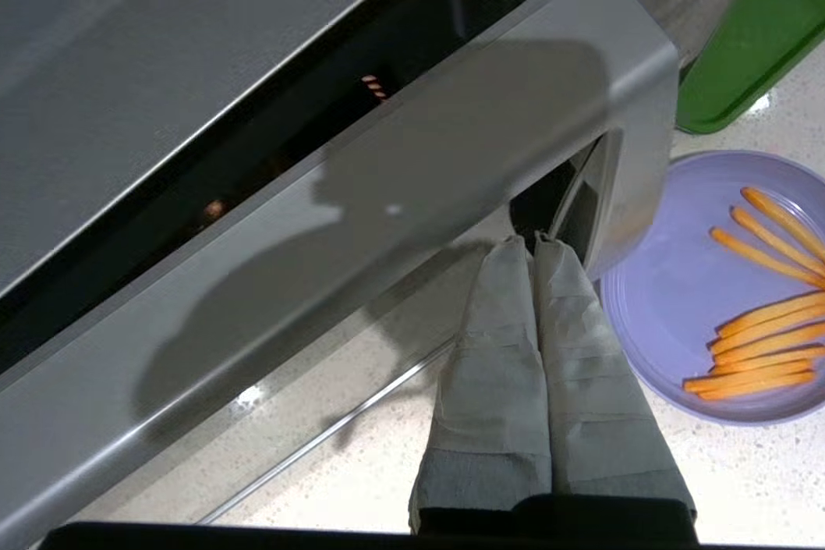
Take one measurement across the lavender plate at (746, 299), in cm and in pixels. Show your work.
Actual size ≈ 20.2 cm
Edges: (680, 408), (821, 177)
Size in pixels = √((821 − 680)² + (408 − 177)²) = 271 px
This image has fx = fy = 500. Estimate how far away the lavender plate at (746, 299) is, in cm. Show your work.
Depth = focal length × actual size / size in pixels = 500 × 20.2 / 271 = 37.3 cm
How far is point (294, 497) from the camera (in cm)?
37.8
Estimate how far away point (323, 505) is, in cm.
37.6
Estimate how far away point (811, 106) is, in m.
0.407
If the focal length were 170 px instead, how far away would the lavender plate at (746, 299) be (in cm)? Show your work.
Depth = focal length × actual size / size in pixels = 170 × 20.2 / 271 = 12.7 cm
